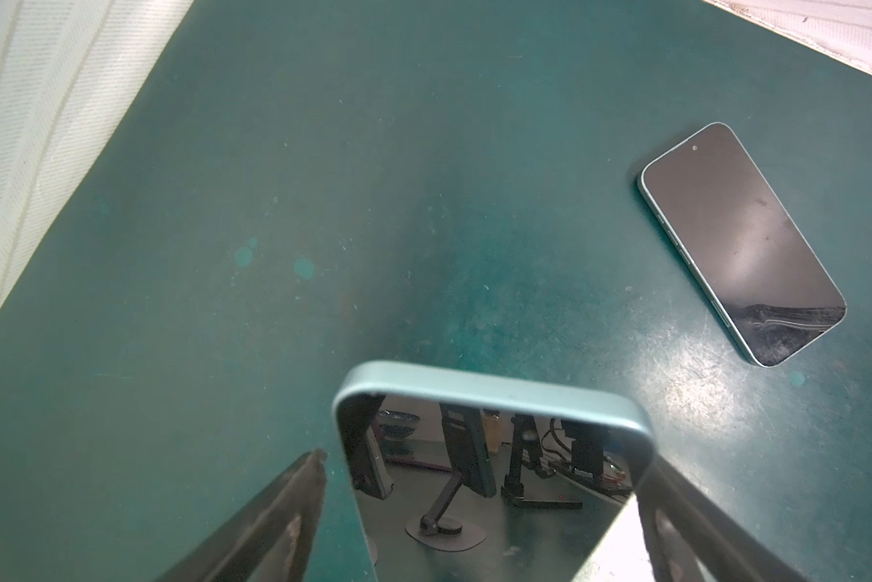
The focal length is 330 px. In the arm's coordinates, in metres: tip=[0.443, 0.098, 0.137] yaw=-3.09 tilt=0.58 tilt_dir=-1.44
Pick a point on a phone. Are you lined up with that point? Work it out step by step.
Phone: pixel (492, 399)
Going straight down, the gripper lands at: (487, 389)
Error right in the image ≈ 0.004 m
Error up in the image ≈ 0.026 m, after correcting for the viewing angle (in raw pixels, the point is below the landing spot)
Image right, in the arm's axes = (cos(yaw), sin(yaw)) = (cos(-3.09), sin(-3.09)) = (-0.999, -0.052)
Image up, in the arm's axes = (-sin(yaw), cos(yaw)) = (0.052, -0.999)
Move = error right · image right + error up · image up = 0.004 · (-0.999, -0.052) + 0.026 · (0.052, -0.999) = (-0.003, -0.026) m
Target = tip + move = (0.443, 0.098) + (-0.003, -0.026) = (0.440, 0.072) m
Length of the move = √((-0.003)² + (-0.026)²) = 0.026 m
Lined up (within 0.02 m)? 0.026 ≥ 0.02, so no
